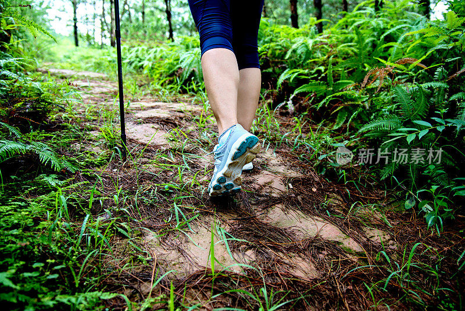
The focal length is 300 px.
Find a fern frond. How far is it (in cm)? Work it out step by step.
Position in the image: (27, 23)
Endpoints: (4, 10), (56, 40)
Size in the image = √((56 − 4)² + (40 − 10)²) = 60 px
True size ≈ 23.2 cm
Depth = focal length × true size ÷ size in the image = 300 × 23.2 ÷ 60 = 116.0 cm
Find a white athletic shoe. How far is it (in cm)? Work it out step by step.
Position in the image: (232, 161)
Endpoints: (217, 195), (246, 130)
Size in the image = √((246 − 217)² + (195 − 130)²) = 71 px
True size ≈ 22.8 cm
Depth = focal length × true size ÷ size in the image = 300 × 22.8 ÷ 71 = 96.3 cm
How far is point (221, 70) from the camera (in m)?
0.998
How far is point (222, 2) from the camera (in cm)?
102.2
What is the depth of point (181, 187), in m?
1.179
